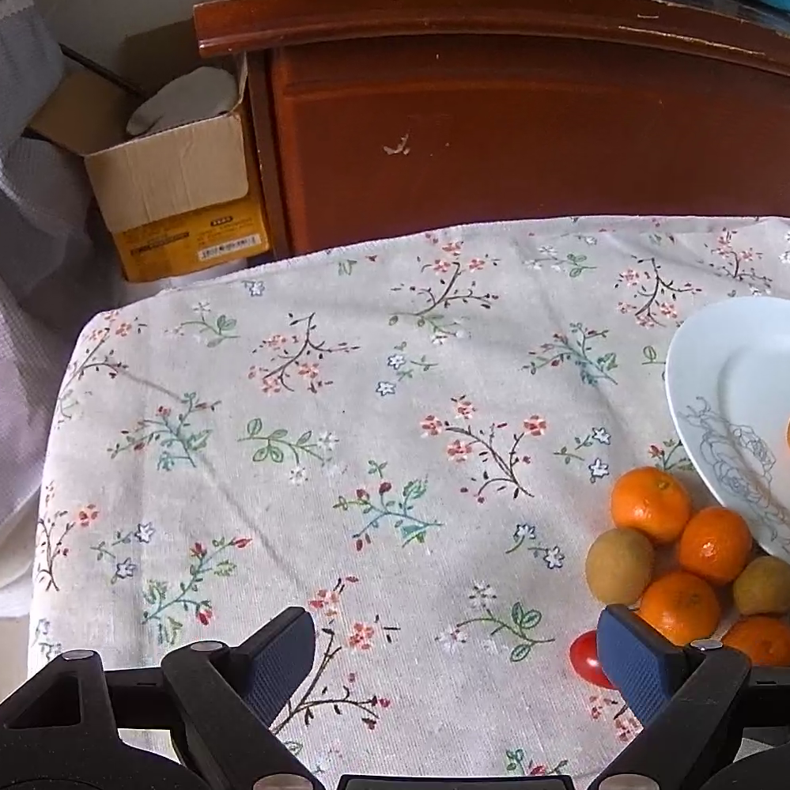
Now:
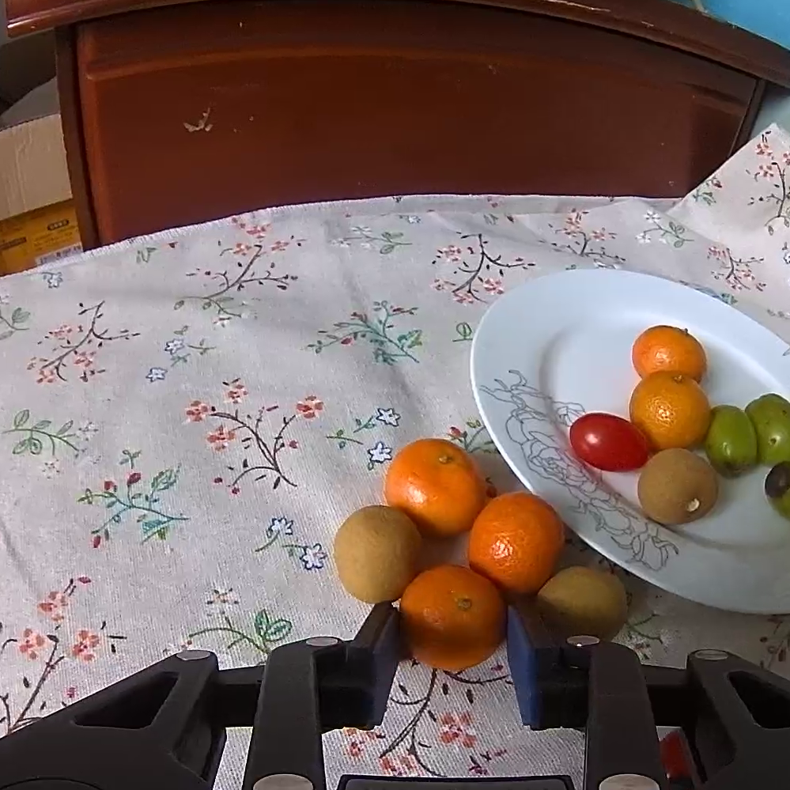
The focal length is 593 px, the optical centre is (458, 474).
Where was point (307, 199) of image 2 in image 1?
[493, 217]
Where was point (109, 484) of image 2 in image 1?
[361, 492]
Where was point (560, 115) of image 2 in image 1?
[716, 144]
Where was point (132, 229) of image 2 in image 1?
[327, 241]
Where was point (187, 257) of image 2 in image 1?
[389, 271]
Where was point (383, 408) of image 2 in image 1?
[596, 427]
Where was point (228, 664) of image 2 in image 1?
[494, 648]
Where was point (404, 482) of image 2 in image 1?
[634, 504]
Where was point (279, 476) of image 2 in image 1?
[518, 487]
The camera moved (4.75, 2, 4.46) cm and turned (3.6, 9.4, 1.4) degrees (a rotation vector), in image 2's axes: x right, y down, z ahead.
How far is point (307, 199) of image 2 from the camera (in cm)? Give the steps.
In image 1: (493, 217)
Lens distortion: too large to triangulate
Estimated depth ≈ 30.1 cm
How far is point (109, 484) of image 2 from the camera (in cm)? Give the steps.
In image 1: (361, 492)
Lens distortion: too large to triangulate
Estimated depth ≈ 18.6 cm
